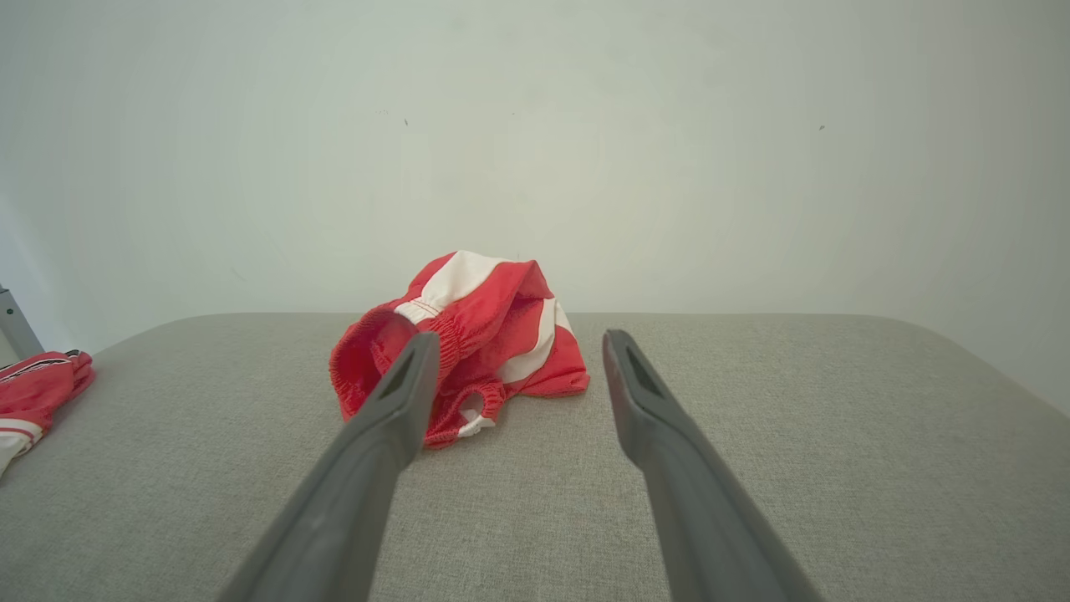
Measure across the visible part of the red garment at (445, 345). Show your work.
Actual size ≈ 11.6 cm
Edge pixels: (417, 275), (479, 428)
Size in pixels = √((479 − 417)² + (428 − 275)²) = 165 px
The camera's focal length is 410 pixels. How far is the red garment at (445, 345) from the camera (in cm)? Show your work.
Depth = focal length × actual size ÷ size in pixels = 410 × 11.6 ÷ 165 = 28.8 cm
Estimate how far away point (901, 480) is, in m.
0.250
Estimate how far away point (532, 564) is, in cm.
22.2
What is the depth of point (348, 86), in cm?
61.7
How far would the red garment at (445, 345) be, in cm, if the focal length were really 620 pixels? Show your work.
Depth = focal length × actual size ÷ size in pixels = 620 × 11.6 ÷ 165 = 43.6 cm
